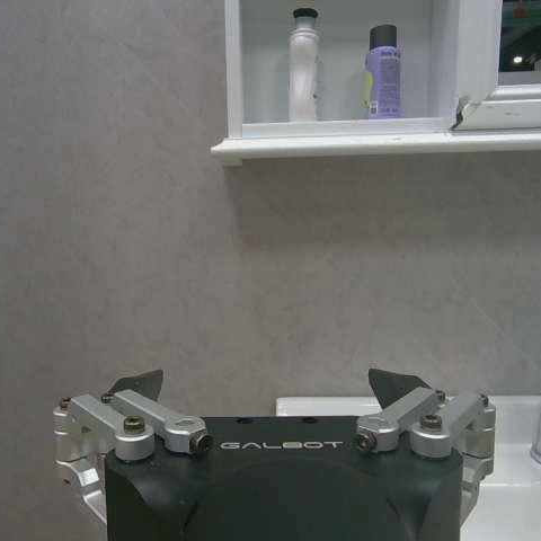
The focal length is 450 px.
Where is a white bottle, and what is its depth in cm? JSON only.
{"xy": [303, 38], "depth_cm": 56.6}
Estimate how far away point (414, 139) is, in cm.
53.1
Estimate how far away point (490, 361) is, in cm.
68.7
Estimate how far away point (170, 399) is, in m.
0.732
